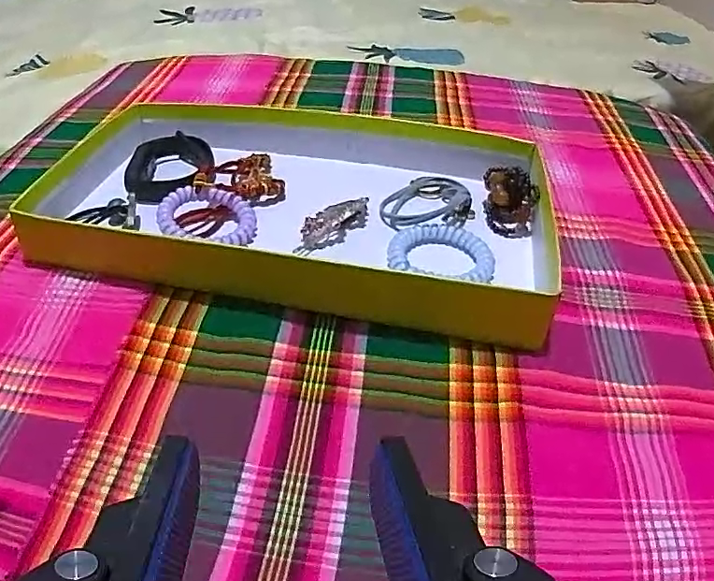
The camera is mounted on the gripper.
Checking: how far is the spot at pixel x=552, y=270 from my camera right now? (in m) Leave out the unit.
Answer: 0.255
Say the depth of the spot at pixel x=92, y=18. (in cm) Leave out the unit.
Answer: 96.5
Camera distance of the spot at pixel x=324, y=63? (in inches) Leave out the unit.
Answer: 20.4
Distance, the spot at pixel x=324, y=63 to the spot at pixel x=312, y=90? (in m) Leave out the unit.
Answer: 0.067
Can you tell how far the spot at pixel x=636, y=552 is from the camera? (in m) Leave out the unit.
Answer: 0.177
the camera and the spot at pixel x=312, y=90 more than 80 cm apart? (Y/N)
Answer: N
